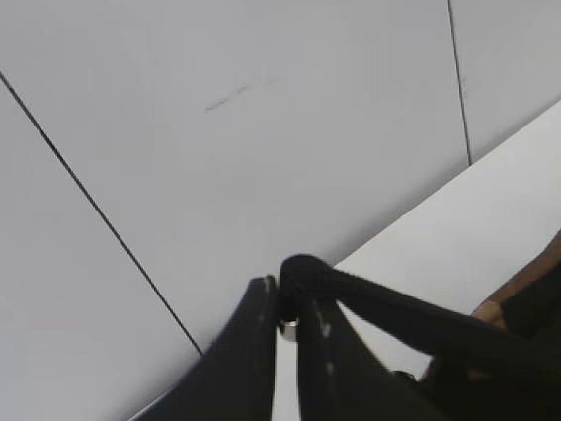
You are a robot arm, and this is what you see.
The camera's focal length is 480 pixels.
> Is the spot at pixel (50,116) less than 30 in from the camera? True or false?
true
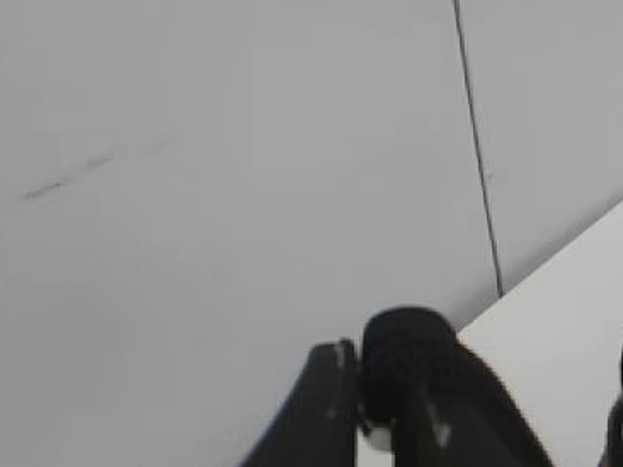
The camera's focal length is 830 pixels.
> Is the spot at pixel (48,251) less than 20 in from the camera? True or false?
true
